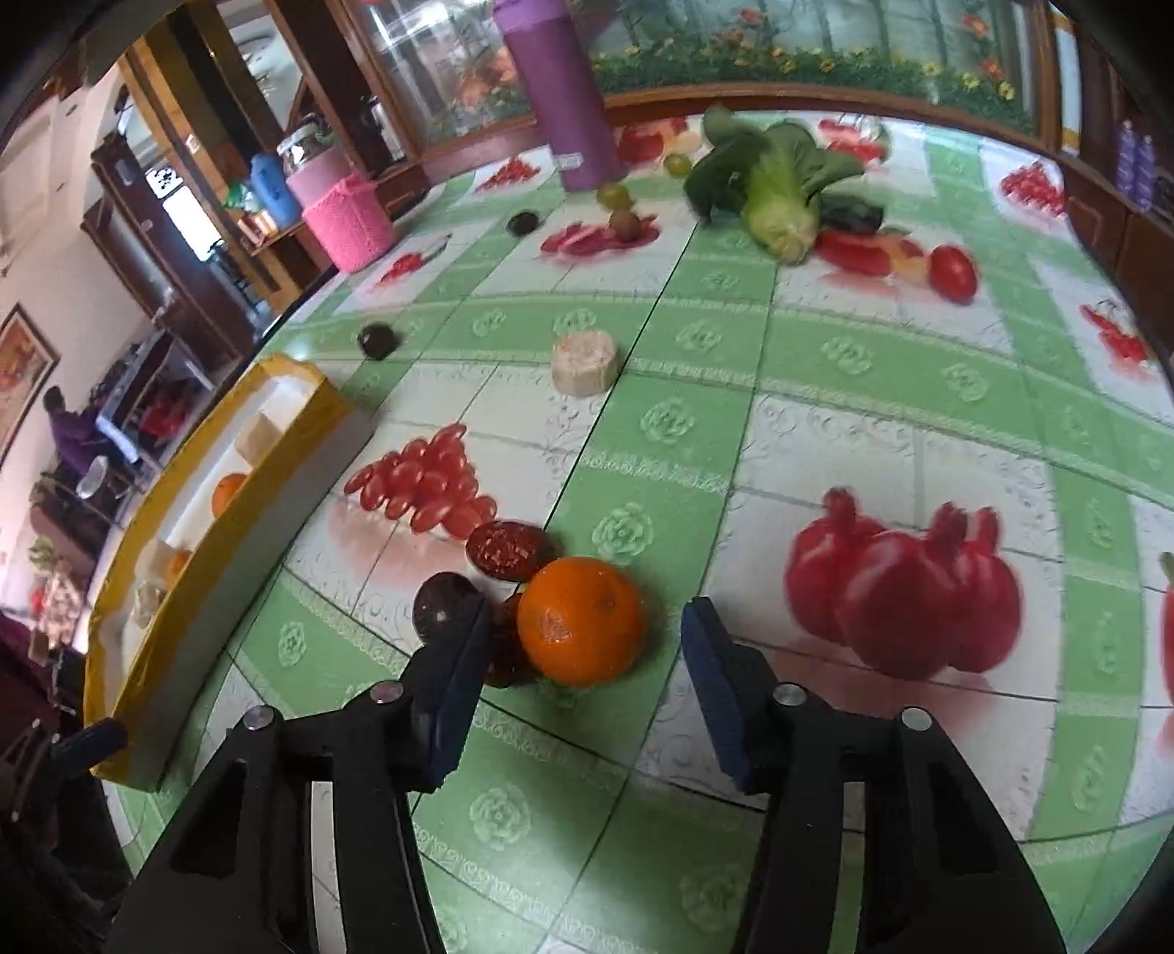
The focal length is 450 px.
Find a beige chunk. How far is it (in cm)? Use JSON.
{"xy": [585, 362], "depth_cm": 18.1}
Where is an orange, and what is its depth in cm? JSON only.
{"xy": [580, 614], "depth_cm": 10.8}
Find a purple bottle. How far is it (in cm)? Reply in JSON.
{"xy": [580, 147], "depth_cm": 31.1}
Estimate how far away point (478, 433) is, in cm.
19.8
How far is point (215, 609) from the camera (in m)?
0.163
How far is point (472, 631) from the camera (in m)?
0.100
